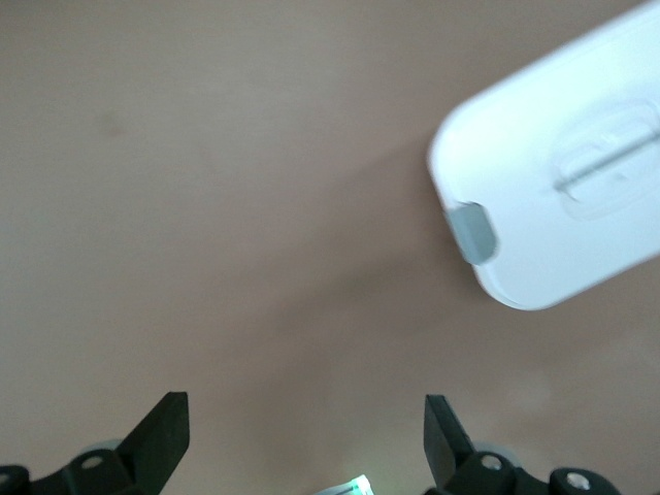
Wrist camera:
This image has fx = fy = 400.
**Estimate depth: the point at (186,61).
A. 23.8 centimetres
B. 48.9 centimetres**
B

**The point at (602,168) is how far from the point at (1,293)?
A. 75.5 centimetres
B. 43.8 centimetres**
A

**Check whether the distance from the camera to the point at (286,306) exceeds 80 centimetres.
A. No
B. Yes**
A

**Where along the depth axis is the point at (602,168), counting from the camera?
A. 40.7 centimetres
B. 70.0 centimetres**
A

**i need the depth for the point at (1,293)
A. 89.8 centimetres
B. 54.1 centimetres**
B

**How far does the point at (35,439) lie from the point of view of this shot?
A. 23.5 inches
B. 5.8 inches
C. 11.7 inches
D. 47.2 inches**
A

